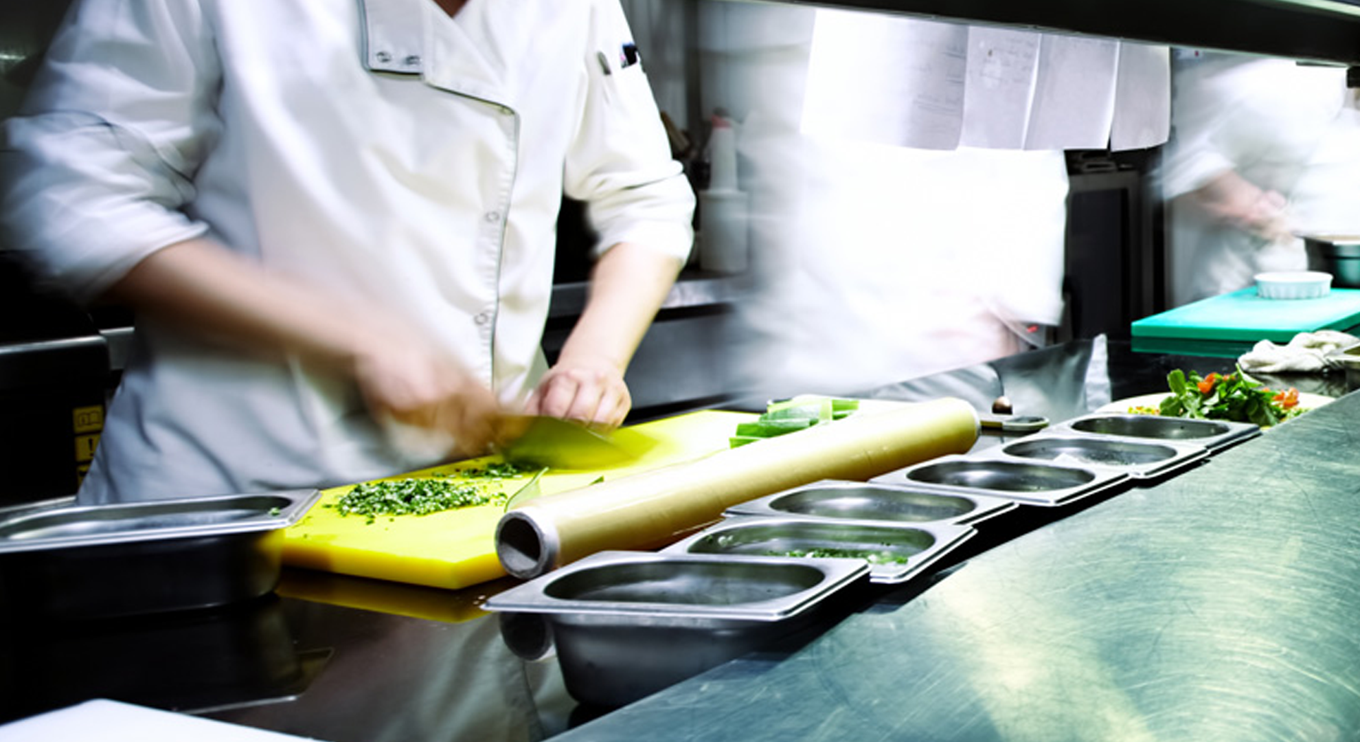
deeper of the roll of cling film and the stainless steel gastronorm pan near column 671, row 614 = The roll of cling film.
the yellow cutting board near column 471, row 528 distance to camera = 4.7 feet.
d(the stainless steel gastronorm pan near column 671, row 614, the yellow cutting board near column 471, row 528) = 1.3 feet.
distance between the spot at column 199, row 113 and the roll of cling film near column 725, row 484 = 2.3 feet.
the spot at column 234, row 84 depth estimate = 5.8 feet.
